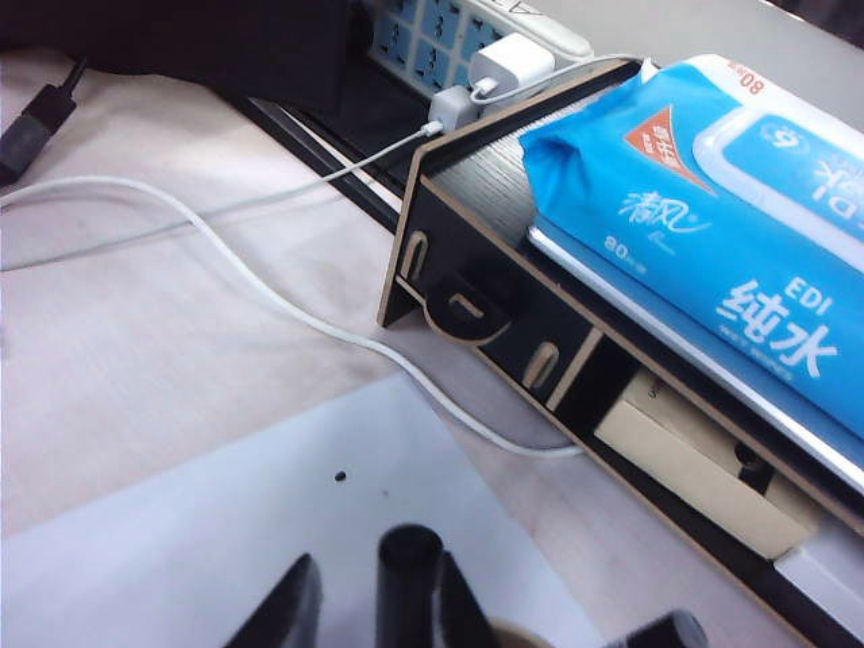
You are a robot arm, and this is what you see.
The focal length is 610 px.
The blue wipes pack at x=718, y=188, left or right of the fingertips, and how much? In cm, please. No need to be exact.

Estimate: 10 centimeters right.

